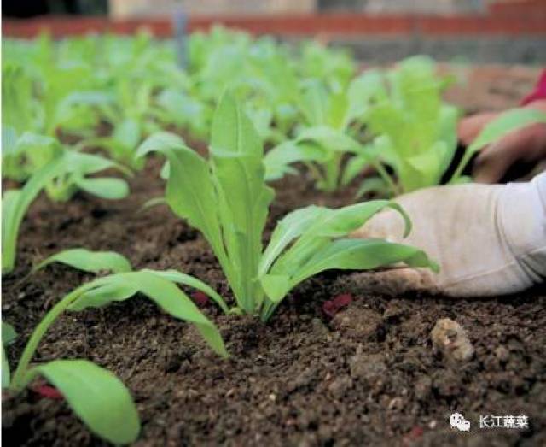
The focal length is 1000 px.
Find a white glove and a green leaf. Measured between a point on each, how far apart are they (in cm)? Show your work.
White glove: pixel (472, 238), depth ≈ 63.1 cm
Green leaf: pixel (240, 194), depth ≈ 57.1 cm
Difference across the image ≈ 14.6 cm
Depth difference = 63.1 − 57.1 = 6.0 cm
Straight-line distance = √(difference across the image² + depth difference²) = √(14.6² + 6.0²) = 15.8 cm
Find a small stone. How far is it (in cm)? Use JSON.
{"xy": [451, 340], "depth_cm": 55.8}
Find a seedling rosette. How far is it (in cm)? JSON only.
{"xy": [245, 216], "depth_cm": 58.3}
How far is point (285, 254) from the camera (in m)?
0.598
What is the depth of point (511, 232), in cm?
61.4
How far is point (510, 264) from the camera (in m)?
0.610
